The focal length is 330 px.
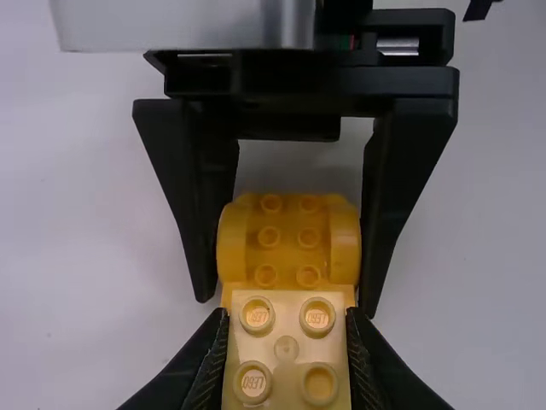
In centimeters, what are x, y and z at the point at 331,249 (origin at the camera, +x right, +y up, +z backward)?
(1.9, -1.5, -12.3)

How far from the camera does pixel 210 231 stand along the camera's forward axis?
133 mm

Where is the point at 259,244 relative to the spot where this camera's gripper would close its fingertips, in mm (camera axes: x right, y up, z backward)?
(-9, 20, -38)

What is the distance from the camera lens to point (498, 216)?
0.533 feet

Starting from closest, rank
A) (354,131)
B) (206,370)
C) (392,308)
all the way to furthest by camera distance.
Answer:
(206,370) → (392,308) → (354,131)

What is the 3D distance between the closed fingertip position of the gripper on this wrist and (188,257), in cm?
5.3

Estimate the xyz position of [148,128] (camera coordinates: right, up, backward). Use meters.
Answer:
(-0.044, 0.027, -0.111)

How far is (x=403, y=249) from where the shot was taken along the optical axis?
15.6 cm

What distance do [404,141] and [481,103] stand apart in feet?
0.469

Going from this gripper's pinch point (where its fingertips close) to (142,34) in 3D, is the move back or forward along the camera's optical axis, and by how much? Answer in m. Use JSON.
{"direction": "back", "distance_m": 0.040}

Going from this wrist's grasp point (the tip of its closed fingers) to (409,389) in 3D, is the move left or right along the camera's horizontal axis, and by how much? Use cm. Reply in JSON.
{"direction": "right", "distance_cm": 2.1}

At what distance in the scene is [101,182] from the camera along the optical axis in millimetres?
185

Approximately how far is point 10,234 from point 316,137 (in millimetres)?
163

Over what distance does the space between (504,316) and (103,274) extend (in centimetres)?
17.9

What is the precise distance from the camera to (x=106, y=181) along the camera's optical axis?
18.5cm

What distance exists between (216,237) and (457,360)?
4.26 inches

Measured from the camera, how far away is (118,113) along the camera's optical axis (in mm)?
214

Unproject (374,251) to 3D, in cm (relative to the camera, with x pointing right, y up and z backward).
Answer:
(3.3, -1.5, -11.6)

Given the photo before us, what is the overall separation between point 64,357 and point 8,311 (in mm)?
38

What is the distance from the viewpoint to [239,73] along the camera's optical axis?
102mm

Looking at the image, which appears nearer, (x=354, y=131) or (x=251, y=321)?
(x=251, y=321)

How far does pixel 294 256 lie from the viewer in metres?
0.131

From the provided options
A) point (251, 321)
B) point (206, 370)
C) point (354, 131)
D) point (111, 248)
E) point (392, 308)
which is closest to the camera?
point (206, 370)

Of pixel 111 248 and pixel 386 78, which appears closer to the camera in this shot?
pixel 386 78

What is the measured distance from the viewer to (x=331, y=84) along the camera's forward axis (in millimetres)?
97

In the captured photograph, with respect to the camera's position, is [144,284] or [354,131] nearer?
[144,284]

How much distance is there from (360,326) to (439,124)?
61 mm
